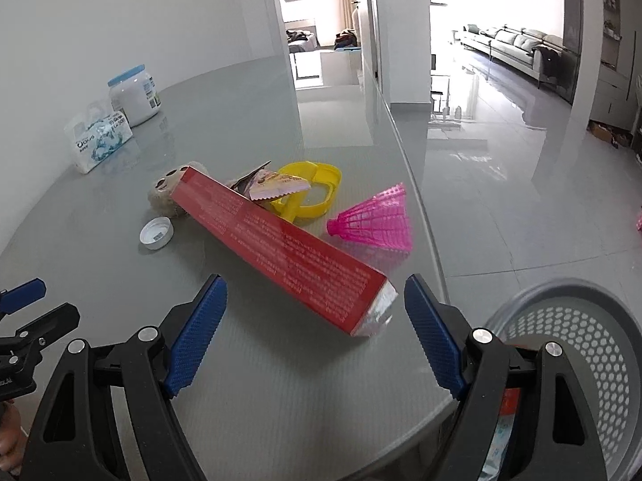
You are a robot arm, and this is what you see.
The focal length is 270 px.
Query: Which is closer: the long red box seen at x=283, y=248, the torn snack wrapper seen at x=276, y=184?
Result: the long red box
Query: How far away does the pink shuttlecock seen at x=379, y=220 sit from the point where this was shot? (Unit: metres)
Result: 0.200 metres
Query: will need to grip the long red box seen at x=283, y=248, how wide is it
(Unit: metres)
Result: 0.034 metres
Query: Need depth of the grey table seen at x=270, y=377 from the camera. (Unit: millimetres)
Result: 154 millimetres
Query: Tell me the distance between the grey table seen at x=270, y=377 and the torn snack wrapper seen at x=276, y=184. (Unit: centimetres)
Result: 13.1 centimetres
